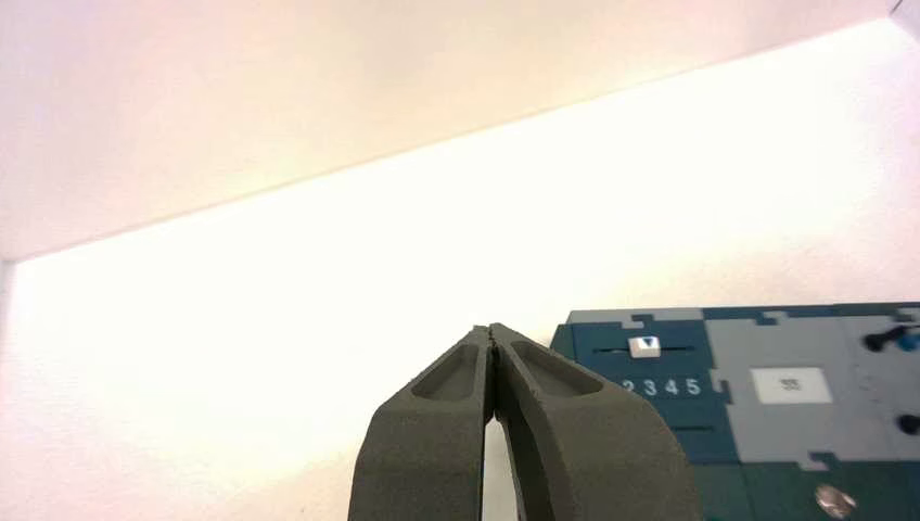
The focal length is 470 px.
> What's the real length of the white label at <783, 384>, longest dimension?
Probably 2.1 in.
> How far away from the viewer does the white label at <783, 384> sit?
Its depth is about 13.3 in.
> how wide would u say the white label at <783, 384> is
Probably around 1.0 in.
